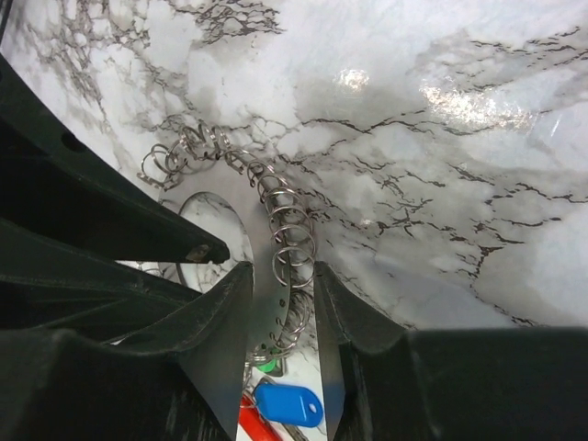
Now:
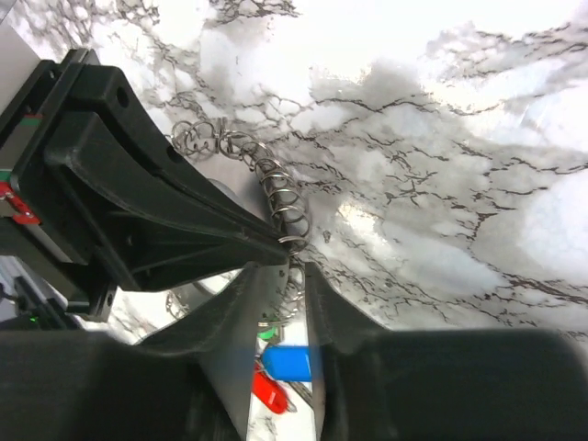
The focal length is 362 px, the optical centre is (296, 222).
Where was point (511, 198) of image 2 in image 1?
[518, 230]
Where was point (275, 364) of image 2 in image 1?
[268, 403]
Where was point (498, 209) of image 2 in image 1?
[503, 243]
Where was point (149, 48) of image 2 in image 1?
[141, 71]
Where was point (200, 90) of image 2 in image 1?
[189, 113]
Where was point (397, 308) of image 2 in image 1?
hidden
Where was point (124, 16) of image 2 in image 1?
[118, 41]
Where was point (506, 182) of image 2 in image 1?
[512, 211]
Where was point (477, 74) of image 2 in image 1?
[473, 89]
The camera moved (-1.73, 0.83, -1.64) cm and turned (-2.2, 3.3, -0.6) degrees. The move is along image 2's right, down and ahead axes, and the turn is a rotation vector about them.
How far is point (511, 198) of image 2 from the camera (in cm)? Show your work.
In image 1: (518, 230)
Lens distortion: small
Without the rotation = (518, 230) rotated by (2.2, -3.3, 0.6) degrees = (490, 218)
Disparity in x = 490 - 511 = -21 px
Pixels from centre = 490 - 296 = 194 px
Depth = (focal length × move right - pixels from centre × move ahead) / disparity = (362 × (-1.73) - 194 × (-1.64)) / (-21) = (-626.26 - (-318.16)) / (-21) = -308.1 / (-21) = 14.7 cm
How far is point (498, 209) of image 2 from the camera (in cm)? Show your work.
In image 1: (503, 243)
Lens distortion: small
Without the rotation = (503, 243) rotated by (2.2, -3.3, 0.6) degrees = (476, 231)
Disparity in x = 476 - 498 = -22 px
Pixels from centre = 476 - 296 = 180 px
Depth = (focal length × move right - pixels from centre × move ahead) / disparity = (362 × (-1.73) - 180 × (-1.64)) / (-22) = (-626.26 - (-295.2)) / (-22) = -331.06 / (-22) = 15.0 cm
